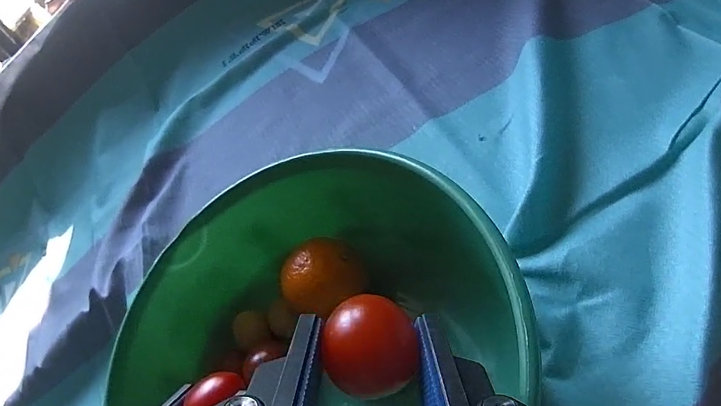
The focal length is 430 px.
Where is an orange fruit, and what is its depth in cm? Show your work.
Position in the image: (324, 271)
Opposite edges: (286, 299), (355, 251)
Apparent size = sqrt((355 - 286)**2 + (299 - 251)**2) = 84 px
Physical size ~ 4.2 cm
Distance from the camera = focal length * physical size / apparent size = 430 * 4.2 / 84 = 21.5 cm
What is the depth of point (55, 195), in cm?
47.9
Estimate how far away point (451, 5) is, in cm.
34.5
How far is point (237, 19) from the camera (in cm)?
47.6
